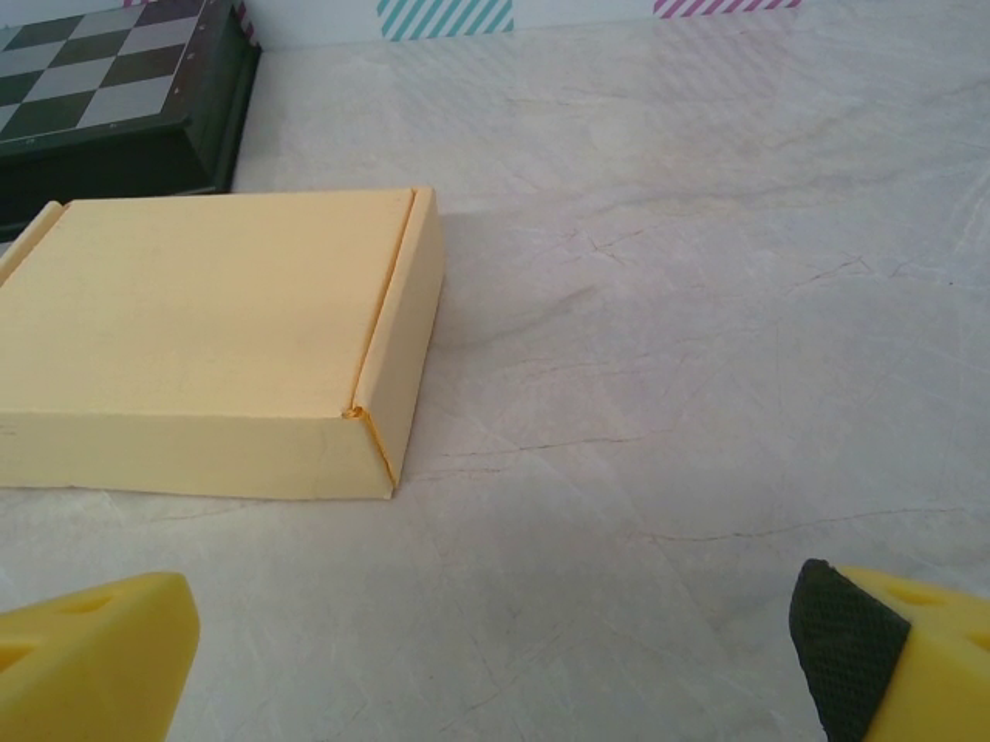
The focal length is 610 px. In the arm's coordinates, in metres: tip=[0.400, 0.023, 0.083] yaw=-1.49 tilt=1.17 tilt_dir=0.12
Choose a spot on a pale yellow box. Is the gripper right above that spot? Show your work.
Pale yellow box: pixel (225, 347)
Going straight down, the gripper lands at: (527, 709)
Gap right in the image ≈ -0.081 m
Gap up in the image ≈ 0.088 m
Image right, in the arm's axes = (cos(yaw), sin(yaw)) = (cos(-1.49), sin(-1.49)) = (0.081, -0.997)
Image up, in the arm's axes = (-sin(yaw), cos(yaw)) = (0.997, 0.081)
Move = gap right * image right + gap up * image up = -0.081 * (0.081, -0.997) + 0.088 * (0.997, 0.081) = (0.081, 0.088) m
Target = tip + move = (0.400, 0.023) + (0.081, 0.088) = (0.481, 0.111) m
Length of the move = sqrt(0.081^2 + 0.088^2) = 0.120 m
Lined up (within 0.02 m)? 0.120 >= 0.02, so no
